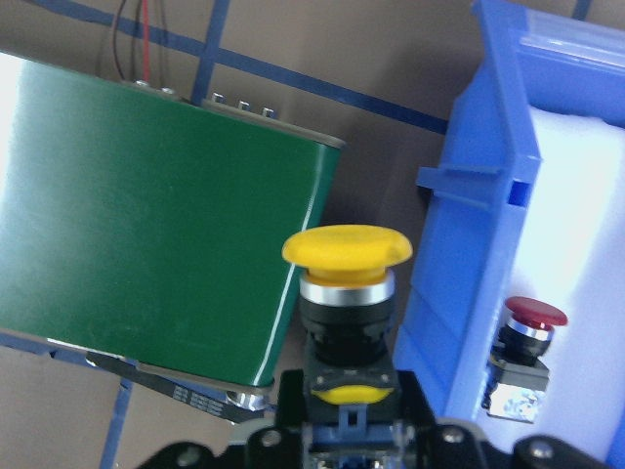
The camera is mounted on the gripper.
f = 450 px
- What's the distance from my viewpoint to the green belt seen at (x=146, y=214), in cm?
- Approx. 25.3 centimetres
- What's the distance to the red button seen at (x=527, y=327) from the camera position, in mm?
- Approx. 290 millimetres
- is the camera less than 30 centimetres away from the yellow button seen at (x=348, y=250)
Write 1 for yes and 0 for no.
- 1
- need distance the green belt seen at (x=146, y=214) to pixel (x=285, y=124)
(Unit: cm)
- Approx. 9.2 centimetres
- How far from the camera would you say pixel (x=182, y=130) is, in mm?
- Approx. 245 millimetres
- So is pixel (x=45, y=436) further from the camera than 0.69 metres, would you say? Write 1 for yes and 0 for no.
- 0
